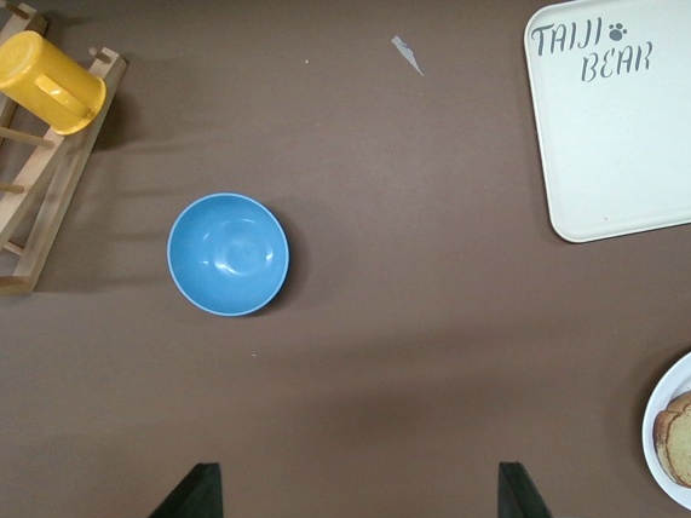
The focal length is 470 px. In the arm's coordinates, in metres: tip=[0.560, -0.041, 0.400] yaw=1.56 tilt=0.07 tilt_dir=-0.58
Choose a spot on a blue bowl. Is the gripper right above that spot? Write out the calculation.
Blue bowl: pixel (226, 245)
Going straight down, the gripper lands at: (394, 299)
Gap right in the picture ≈ -0.196 m
Gap up in the picture ≈ 0.069 m
Picture right, in the arm's axes = (cos(yaw), sin(yaw)) = (cos(1.56), sin(1.56)) = (0.011, 1.000)
Picture up, in the arm's axes = (-sin(yaw), cos(yaw)) = (-1.000, 0.011)
Move = gap right × picture right + gap up × picture up = -0.196 × (0.011, 1.000) + 0.069 × (-1.000, 0.011) = (-0.071, -0.195) m
Goal = tip + move = (0.560, -0.041) + (-0.071, -0.195) = (0.489, -0.236) m
Length of the move = √((-0.071)² + (-0.195)²) = 0.208 m
Lined up (within 0.02 m)? 0.208 ≥ 0.02, so no
